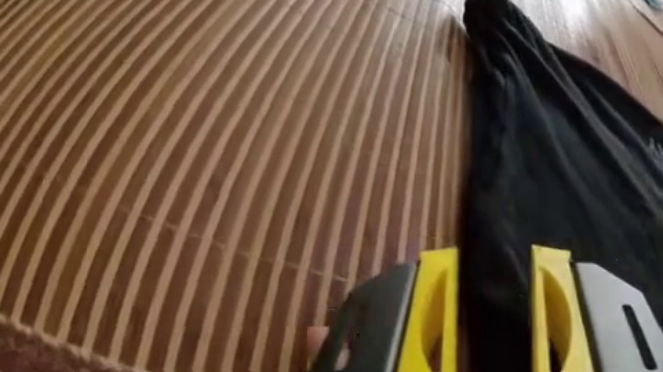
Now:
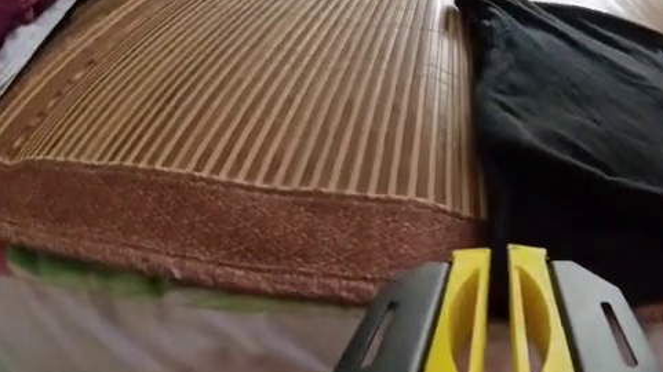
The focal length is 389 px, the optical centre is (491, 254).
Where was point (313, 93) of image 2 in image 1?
[258, 169]
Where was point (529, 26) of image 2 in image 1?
[545, 98]
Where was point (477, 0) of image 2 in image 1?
[493, 34]
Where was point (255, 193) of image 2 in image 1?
out of view
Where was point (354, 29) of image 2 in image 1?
[332, 38]
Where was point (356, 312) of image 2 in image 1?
out of view
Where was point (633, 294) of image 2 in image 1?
out of view
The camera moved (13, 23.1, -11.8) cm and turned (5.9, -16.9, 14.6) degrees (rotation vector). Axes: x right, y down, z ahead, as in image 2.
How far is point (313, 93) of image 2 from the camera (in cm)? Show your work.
In image 1: (258, 169)
Lens distortion: too large to triangulate
Estimated depth ≈ 49.5 cm
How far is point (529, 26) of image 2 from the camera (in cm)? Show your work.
In image 1: (545, 98)
Lens distortion: too large to triangulate
Estimated depth ≈ 74.4 cm
